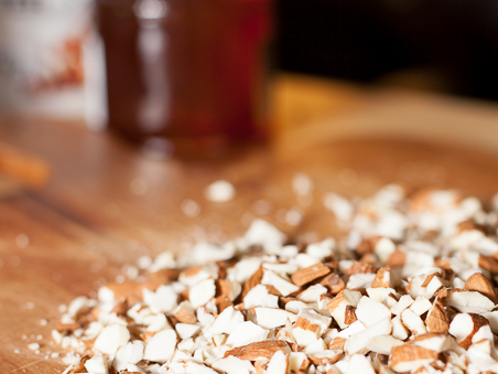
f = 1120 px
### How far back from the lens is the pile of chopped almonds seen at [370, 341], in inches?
Maybe 11.4 in.

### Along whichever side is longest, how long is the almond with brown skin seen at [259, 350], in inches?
Looks like 0.7 in.

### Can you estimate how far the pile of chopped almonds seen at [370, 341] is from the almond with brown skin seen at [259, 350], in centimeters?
About 3.0 cm.

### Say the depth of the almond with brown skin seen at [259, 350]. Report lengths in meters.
Around 0.294 m.

